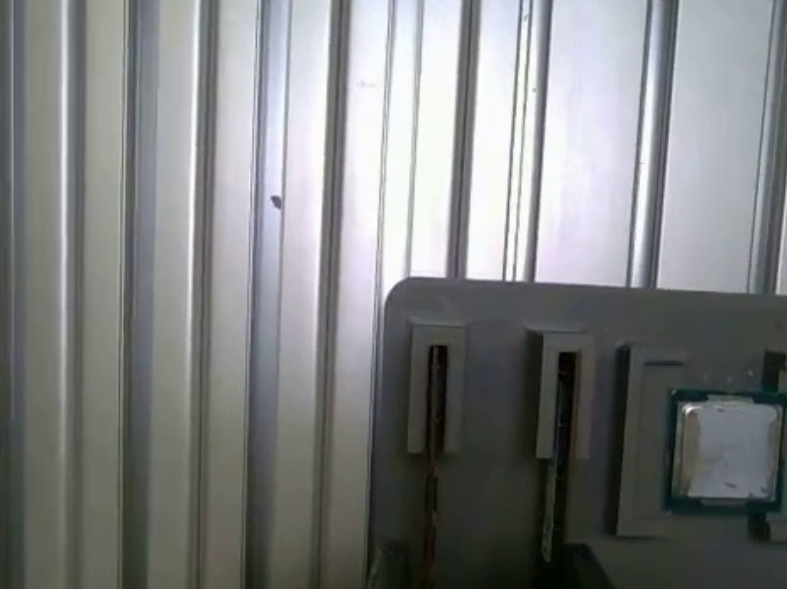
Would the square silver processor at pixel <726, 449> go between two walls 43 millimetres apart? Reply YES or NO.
YES
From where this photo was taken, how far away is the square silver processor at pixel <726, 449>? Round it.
0.20 metres
